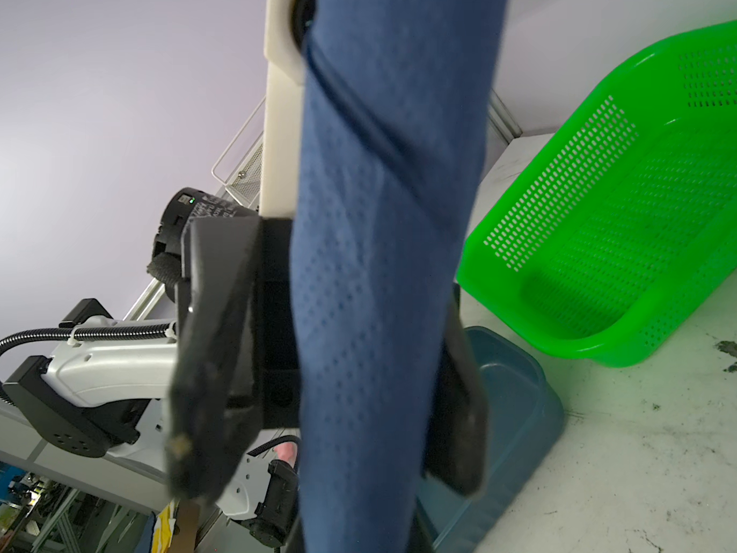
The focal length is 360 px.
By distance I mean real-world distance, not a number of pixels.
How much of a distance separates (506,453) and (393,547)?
0.330m

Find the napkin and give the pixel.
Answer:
(376, 247)

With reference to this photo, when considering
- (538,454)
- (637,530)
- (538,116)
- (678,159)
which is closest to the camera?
(637,530)

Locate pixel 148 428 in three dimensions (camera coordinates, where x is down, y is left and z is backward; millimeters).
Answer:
(147, 228, -364)

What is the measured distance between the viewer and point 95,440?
32.8 centimetres

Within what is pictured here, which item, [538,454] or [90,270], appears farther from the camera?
[90,270]

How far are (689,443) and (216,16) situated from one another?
32.00 inches

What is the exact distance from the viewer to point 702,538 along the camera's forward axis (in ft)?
0.891

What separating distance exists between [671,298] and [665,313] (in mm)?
47

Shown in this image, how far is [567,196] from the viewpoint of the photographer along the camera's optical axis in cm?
52.2

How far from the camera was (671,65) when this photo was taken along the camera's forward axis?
45.5 cm

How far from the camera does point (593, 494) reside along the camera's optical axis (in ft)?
1.094

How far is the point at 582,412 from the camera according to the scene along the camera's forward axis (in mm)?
380

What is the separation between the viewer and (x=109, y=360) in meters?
0.289

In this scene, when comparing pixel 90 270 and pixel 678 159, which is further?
pixel 90 270

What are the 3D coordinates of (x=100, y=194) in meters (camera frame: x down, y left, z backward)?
(-0.136, 0.471, -0.616)

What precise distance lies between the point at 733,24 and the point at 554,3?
22.3 cm

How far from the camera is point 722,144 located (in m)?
0.429
